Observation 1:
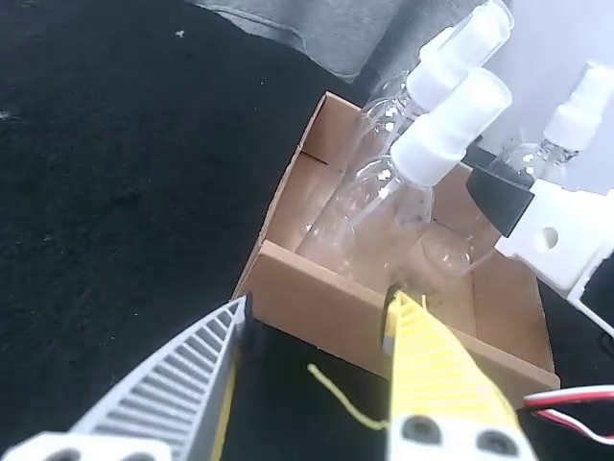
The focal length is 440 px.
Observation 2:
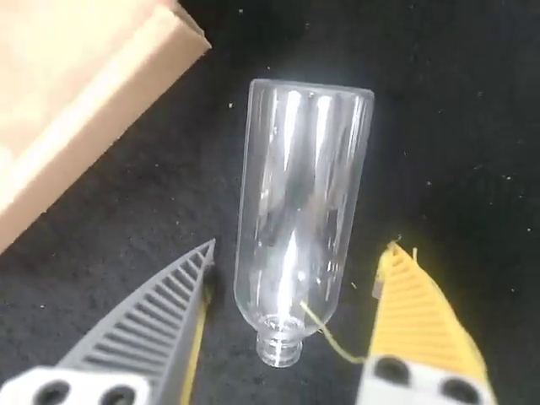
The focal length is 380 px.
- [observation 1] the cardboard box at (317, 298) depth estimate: 19 cm
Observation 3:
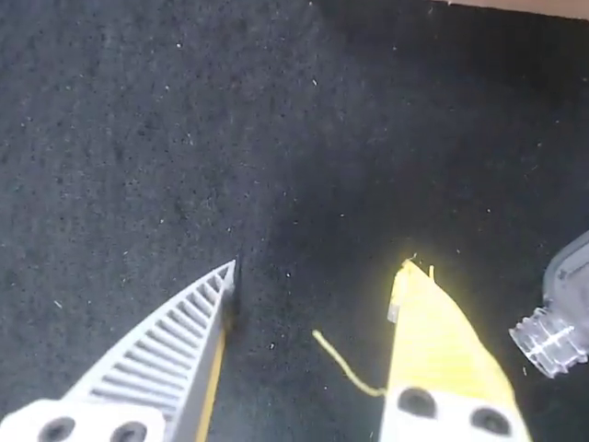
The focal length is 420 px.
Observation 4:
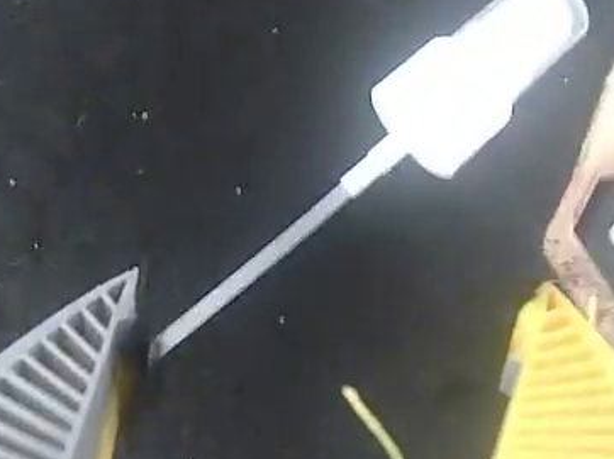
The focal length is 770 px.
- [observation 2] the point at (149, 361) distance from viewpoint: 8 cm
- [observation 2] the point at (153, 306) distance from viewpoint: 10 cm
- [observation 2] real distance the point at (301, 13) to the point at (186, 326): 12 cm
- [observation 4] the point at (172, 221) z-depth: 17 cm
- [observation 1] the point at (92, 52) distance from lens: 31 cm
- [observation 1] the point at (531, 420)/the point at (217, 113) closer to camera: The point at (531, 420)
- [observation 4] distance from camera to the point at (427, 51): 15 cm
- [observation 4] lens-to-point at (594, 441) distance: 10 cm
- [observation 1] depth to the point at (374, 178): 18 cm
